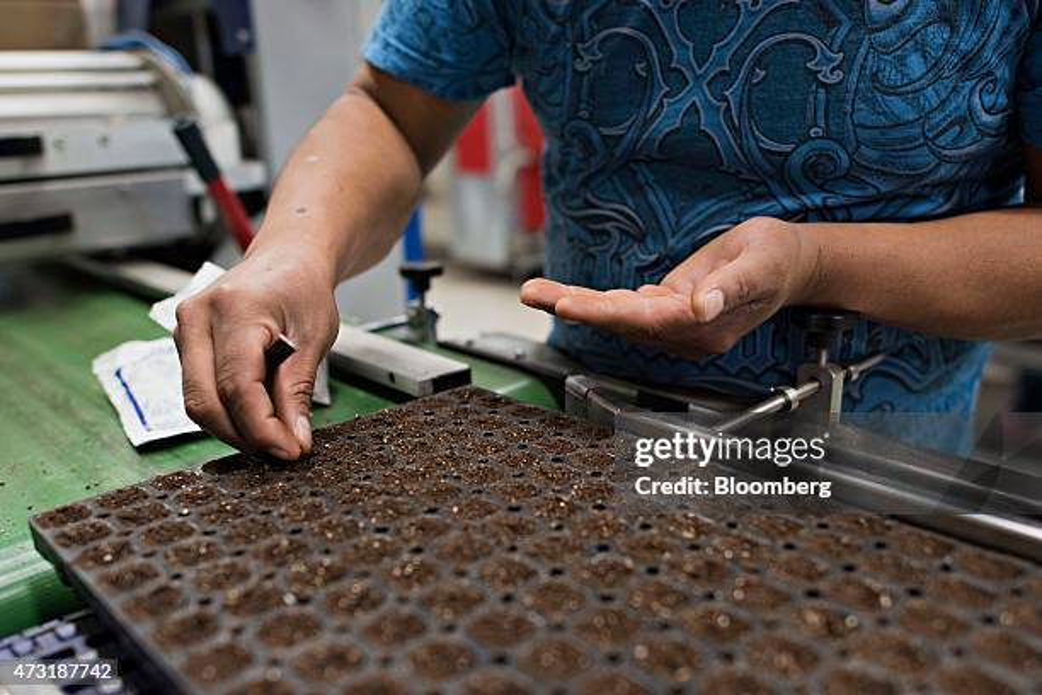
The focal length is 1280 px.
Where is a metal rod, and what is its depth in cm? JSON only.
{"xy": [772, 406], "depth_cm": 83.5}
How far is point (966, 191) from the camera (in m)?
0.912
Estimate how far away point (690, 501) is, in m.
0.729
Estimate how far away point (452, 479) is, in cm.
75.7
